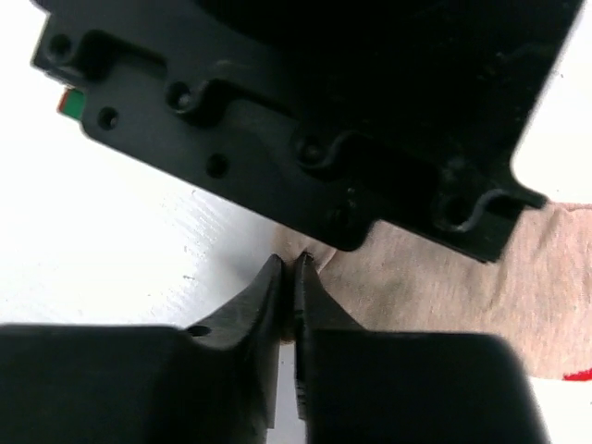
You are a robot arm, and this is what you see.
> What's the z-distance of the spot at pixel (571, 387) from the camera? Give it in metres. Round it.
0.17 metres.
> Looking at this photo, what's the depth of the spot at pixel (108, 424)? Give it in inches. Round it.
1 inch.
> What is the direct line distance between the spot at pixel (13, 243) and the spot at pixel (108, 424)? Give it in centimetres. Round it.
14 centimetres.
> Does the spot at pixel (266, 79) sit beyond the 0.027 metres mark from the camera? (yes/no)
Yes.
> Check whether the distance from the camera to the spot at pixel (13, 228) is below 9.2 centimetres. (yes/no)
No.
